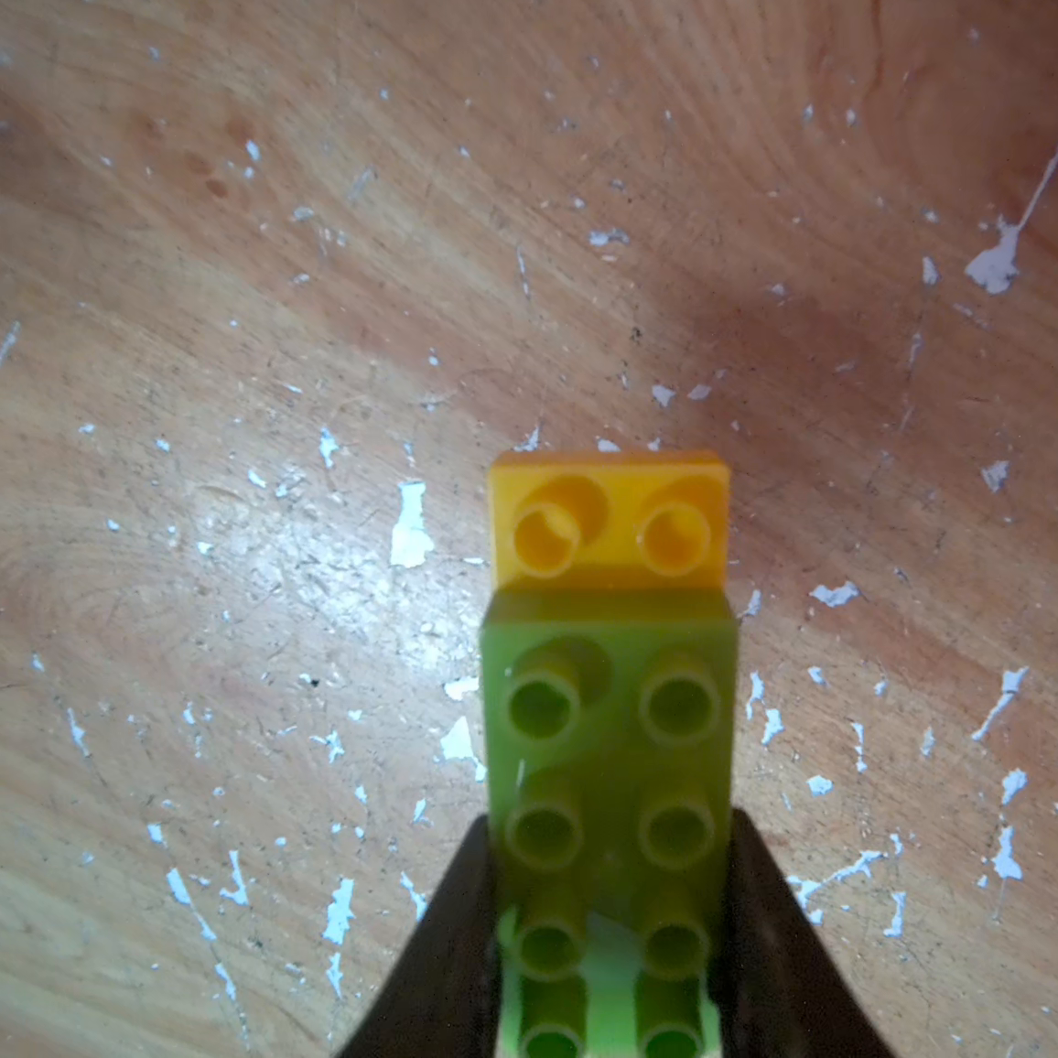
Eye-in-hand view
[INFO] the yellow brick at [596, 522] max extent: 1.1 inches
